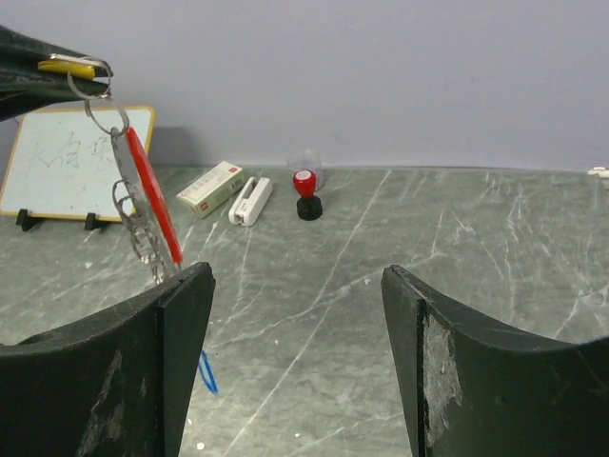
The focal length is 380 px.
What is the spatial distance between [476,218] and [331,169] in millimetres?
267

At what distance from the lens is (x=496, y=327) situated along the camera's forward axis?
8.0 cm

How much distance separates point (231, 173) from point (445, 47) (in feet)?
1.290

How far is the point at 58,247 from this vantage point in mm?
631

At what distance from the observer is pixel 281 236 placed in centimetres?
57.9

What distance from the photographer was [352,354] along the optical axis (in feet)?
1.386

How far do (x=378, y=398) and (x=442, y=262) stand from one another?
0.206 m

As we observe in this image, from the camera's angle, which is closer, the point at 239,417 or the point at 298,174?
the point at 239,417

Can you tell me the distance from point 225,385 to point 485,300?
320 mm

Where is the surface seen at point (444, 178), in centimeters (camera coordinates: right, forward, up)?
(22.6, 63.2, 8.0)

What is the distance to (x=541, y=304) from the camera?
1.432 feet

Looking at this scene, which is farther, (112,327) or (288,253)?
(288,253)

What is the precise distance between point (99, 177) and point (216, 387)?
446 mm

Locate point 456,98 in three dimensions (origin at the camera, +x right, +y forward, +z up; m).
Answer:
(0.229, 0.589, 0.201)

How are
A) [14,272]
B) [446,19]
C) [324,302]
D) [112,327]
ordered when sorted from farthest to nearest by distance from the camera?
1. [14,272]
2. [446,19]
3. [324,302]
4. [112,327]

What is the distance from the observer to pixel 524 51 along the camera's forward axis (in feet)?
1.696

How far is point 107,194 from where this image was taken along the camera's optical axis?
640mm

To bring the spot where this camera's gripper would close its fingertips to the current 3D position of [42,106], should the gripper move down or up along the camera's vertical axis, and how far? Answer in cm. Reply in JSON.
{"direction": "up", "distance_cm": 7.8}

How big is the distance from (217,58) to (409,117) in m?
0.339

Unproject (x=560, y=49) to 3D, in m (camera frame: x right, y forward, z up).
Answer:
(0.340, 0.504, 0.239)

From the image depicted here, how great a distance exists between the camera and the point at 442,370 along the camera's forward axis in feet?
0.257

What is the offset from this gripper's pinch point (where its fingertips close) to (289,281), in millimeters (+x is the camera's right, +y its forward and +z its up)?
(-27, 362, -59)

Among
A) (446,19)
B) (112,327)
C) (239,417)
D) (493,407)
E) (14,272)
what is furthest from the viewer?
(14,272)

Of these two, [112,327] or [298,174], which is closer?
[112,327]

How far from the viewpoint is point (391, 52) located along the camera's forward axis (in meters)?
0.564

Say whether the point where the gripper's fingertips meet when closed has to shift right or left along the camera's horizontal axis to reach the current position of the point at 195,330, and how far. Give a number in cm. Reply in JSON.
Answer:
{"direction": "left", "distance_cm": 3.6}

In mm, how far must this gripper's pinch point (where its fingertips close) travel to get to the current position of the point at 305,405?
293
